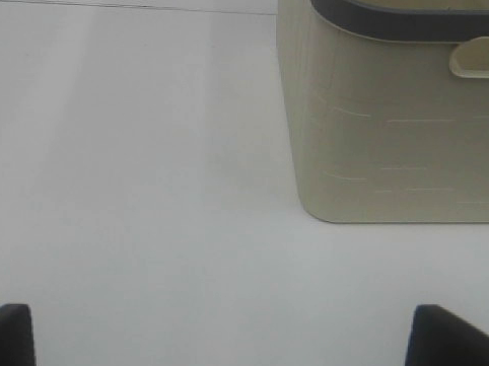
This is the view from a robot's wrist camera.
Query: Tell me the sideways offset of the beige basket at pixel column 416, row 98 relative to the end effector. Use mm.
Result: 134 mm to the right
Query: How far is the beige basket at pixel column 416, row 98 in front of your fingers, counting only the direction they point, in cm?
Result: 23.8 cm
